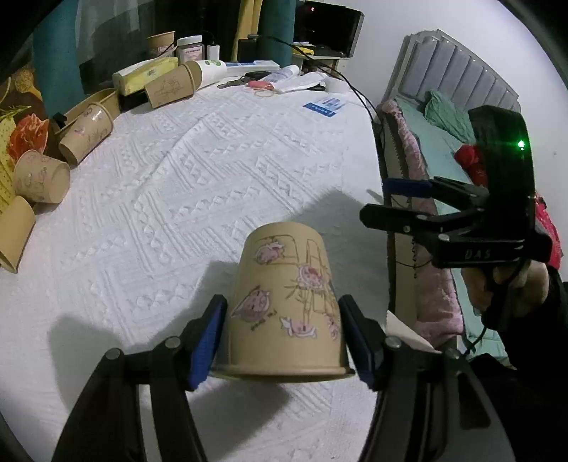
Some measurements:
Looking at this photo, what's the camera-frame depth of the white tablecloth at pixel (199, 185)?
0.205 m or so.
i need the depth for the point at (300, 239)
The point at (300, 239) sits about 0.111 m away.
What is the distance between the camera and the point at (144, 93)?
Somewhere near 0.292 m.
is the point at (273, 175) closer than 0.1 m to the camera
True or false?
false
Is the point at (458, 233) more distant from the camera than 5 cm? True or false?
true
